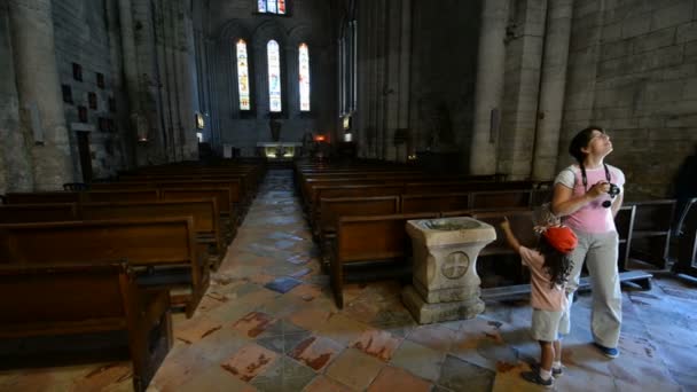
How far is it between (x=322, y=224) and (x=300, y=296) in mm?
1153

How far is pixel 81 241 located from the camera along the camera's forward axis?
116 inches

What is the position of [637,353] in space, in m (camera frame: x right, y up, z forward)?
(2.28, -1.24, 2.45)

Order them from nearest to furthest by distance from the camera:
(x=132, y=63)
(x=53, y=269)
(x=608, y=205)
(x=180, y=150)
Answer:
1. (x=53, y=269)
2. (x=608, y=205)
3. (x=132, y=63)
4. (x=180, y=150)

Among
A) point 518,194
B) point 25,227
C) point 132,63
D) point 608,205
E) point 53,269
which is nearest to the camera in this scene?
point 53,269

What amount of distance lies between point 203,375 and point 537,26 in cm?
878

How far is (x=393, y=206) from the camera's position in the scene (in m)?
4.43

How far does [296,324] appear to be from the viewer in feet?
9.48

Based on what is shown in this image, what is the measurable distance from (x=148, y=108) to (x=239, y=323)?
39.7 feet

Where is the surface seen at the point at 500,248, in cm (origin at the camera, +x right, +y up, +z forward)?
(172, -59, 353)

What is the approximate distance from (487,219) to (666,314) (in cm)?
187

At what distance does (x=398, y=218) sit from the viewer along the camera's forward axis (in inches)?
129

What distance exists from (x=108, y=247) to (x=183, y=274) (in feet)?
3.44

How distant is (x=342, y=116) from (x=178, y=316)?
68.7ft

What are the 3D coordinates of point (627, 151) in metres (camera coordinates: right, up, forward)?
(5.31, 0.84, 5.91)

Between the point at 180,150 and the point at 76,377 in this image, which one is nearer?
the point at 76,377

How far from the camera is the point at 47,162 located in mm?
6629

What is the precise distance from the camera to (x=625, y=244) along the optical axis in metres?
3.69

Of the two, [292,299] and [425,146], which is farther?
[425,146]

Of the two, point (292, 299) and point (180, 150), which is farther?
point (180, 150)

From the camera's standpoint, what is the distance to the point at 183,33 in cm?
1427

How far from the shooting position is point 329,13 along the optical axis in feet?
78.1

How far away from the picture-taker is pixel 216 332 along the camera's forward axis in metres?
2.75
